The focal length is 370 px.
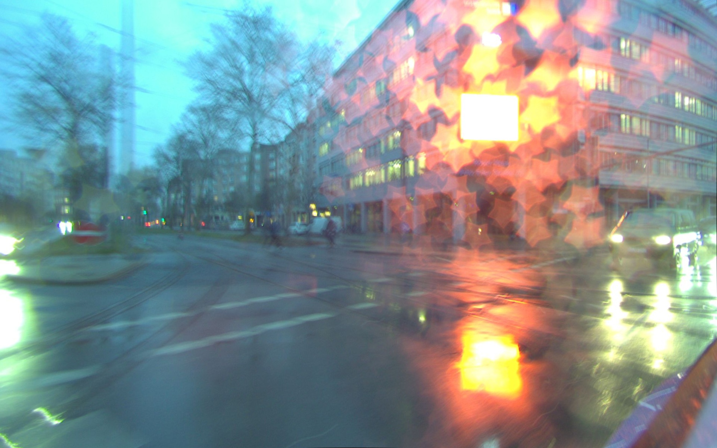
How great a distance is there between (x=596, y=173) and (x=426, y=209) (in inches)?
596

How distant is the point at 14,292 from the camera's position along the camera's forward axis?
8.26m

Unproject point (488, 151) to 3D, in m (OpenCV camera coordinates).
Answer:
(10.82, -5.25, 29.79)

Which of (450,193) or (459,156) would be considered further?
(450,193)

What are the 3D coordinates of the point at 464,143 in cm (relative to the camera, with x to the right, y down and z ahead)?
(882, -587, 2957)

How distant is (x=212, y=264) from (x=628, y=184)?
115 feet

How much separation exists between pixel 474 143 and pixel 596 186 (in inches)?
365

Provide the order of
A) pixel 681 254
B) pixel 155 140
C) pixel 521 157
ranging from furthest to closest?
pixel 521 157
pixel 681 254
pixel 155 140

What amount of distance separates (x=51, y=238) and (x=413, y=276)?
9146mm

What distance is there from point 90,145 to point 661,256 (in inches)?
1463

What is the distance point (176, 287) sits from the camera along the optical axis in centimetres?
848

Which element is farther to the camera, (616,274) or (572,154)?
(572,154)

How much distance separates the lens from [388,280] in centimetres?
941

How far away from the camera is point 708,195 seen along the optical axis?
134 ft

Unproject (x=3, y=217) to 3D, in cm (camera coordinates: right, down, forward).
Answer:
(-798, -5, 845)

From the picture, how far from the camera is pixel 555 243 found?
2566cm

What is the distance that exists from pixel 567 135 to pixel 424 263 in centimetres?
2389

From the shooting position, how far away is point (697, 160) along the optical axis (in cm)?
3740

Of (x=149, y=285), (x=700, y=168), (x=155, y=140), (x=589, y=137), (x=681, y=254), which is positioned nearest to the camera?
(x=149, y=285)

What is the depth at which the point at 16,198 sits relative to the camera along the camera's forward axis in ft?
28.1

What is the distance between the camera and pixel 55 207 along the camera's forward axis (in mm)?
9127

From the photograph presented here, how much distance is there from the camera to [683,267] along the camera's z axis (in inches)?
464

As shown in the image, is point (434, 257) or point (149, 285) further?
point (434, 257)
